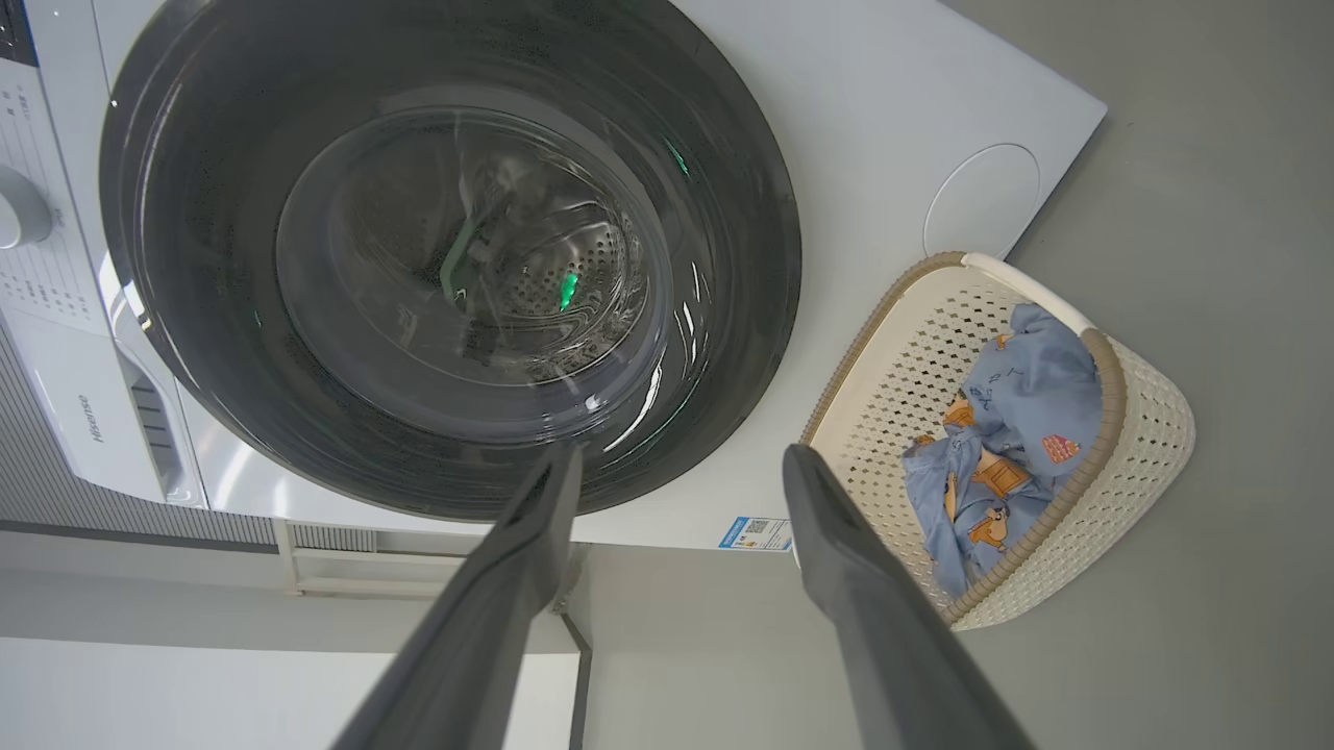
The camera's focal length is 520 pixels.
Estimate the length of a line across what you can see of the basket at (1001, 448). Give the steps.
True span ≈ 23.1 cm
Endpoints: (867, 323), (1108, 548)
Span in the image = √((1108 - 867)² + (548 - 323)²) = 330 px
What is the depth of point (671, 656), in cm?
101.2
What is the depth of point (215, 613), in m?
1.31
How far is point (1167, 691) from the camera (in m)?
0.31
